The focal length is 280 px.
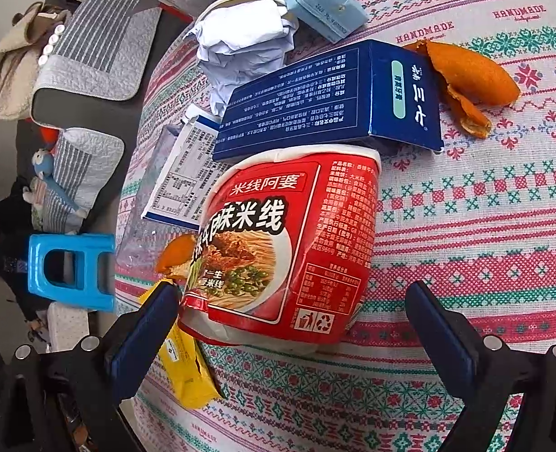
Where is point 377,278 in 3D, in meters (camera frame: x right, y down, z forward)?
(0.051, 0.028, 0.137)

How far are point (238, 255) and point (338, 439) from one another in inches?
5.29

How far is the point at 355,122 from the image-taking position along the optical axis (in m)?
0.110

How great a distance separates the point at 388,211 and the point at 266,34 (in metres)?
0.124

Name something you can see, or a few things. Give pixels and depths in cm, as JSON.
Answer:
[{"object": "blue stool", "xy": [72, 270], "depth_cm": 129.7}, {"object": "blue box", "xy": [330, 98], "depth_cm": 12.0}]

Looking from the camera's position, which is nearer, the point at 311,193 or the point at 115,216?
the point at 311,193

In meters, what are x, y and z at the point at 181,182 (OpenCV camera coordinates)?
(-0.071, -0.031, 0.194)

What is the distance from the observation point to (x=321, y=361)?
15.2 cm

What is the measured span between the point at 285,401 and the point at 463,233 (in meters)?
0.150

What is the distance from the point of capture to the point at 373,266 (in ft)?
0.456

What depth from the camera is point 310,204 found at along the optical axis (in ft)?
0.355

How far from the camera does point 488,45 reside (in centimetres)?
9.8

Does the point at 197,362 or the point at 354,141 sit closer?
the point at 354,141

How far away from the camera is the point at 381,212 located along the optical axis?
0.141 m

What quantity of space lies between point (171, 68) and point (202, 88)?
0.127m

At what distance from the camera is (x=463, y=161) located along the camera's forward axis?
112 mm

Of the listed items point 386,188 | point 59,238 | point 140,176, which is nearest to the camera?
point 386,188

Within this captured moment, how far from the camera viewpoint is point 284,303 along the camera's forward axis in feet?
0.319
